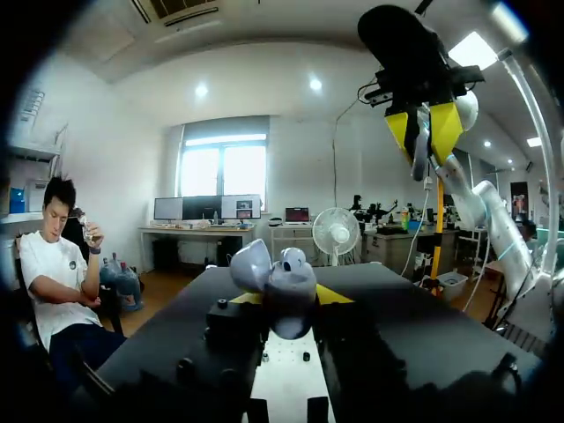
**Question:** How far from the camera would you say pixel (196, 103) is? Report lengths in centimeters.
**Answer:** Around 208.7 centimeters

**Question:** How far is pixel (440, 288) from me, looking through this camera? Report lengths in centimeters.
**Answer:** Around 73.2 centimeters

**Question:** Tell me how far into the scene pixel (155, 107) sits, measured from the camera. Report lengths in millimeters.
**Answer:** Around 1882 millimeters

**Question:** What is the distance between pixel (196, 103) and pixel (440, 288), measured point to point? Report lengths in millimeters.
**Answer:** Around 3313 millimeters

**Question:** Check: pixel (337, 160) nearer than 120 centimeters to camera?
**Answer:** No

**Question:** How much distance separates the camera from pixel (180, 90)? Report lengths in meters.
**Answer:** Around 1.704 meters

